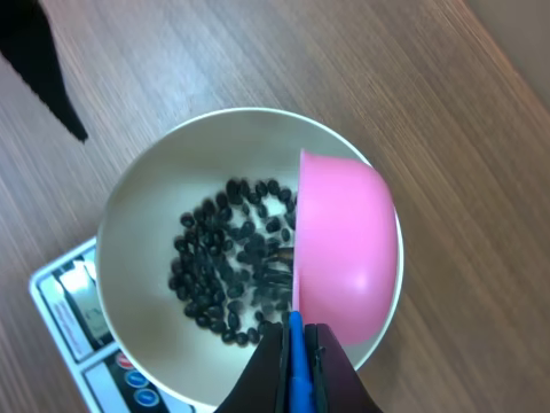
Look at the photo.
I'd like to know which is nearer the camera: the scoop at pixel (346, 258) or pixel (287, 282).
Of pixel (287, 282) and the scoop at pixel (346, 258), the one nearer the lens is the scoop at pixel (346, 258).

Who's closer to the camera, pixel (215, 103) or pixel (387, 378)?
Between pixel (215, 103) and pixel (387, 378), the lens is nearest to pixel (387, 378).

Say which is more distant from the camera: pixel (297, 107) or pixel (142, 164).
From the camera's viewpoint, the farther of pixel (297, 107) and pixel (142, 164) is pixel (297, 107).

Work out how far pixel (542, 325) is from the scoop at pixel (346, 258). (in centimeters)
As the crow flies, pixel (542, 325) to the scoop at pixel (346, 258) is 28.8 cm.

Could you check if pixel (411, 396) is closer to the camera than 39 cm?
yep

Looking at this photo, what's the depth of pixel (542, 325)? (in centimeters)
The range from the camera to pixel (542, 325) is 30.2 cm.

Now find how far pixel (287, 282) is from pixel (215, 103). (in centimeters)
The 3D distance between pixel (215, 103) and pixel (287, 282) comes to 17.3 cm.

